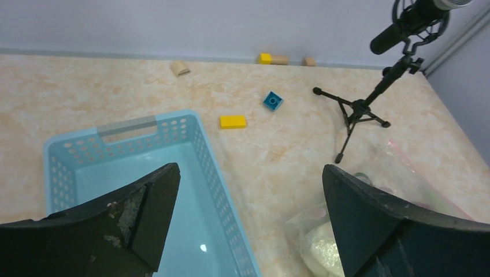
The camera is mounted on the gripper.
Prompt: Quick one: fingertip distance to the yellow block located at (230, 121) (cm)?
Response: It measures 35.2cm.

